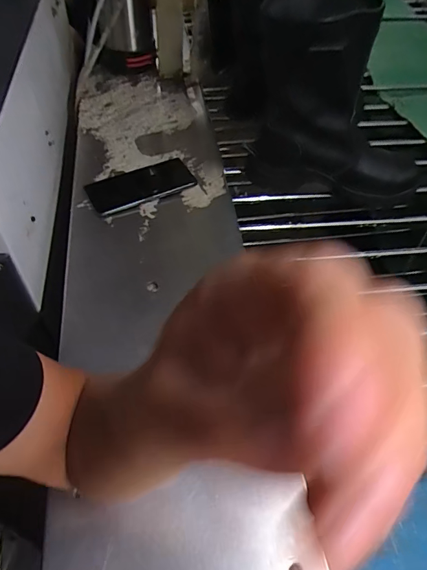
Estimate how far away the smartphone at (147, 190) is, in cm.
64.7
